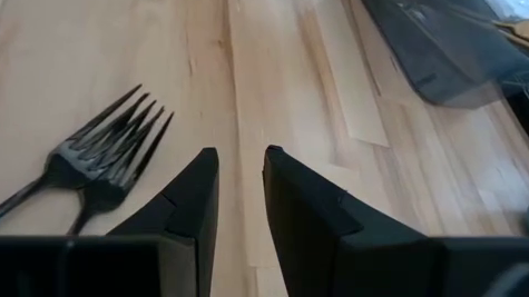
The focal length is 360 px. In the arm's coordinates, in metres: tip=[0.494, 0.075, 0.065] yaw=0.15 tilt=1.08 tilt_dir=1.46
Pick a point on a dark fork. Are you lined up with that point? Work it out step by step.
Dark fork: at (90, 167)
Going straight down, the gripper lands at: (163, 230)
Offset right in the image ≈ -0.037 m
Offset up in the image ≈ 0.021 m
Image right, in the arm's axes = (cos(yaw), sin(yaw)) = (cos(0.15), sin(0.15)) = (0.989, 0.149)
Image up, in the arm's axes = (-sin(yaw), cos(yaw)) = (-0.149, 0.989)
Move = offset right * image right + offset up * image up = -0.037 * (0.989, 0.149) + 0.021 * (-0.149, 0.989) = (-0.040, 0.015) m
Target = tip + move = (0.494, 0.075) + (-0.040, 0.015) = (0.454, 0.090) m
Length of the move = sqrt((-0.040)^2 + 0.015^2) = 0.043 m
Lined up (within 0.02 m)? 0.043 >= 0.02, so no
